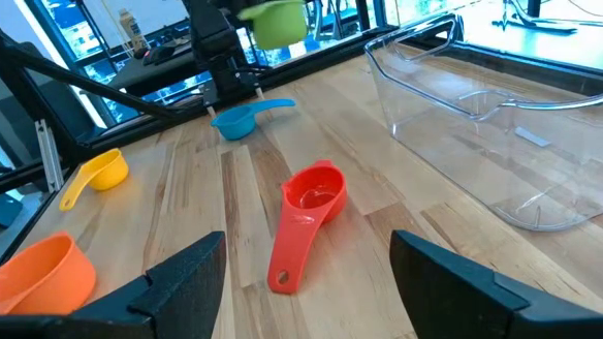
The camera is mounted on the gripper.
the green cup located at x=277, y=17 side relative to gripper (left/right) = left
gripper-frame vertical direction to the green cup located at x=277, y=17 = up
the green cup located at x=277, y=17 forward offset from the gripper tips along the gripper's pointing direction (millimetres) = 384
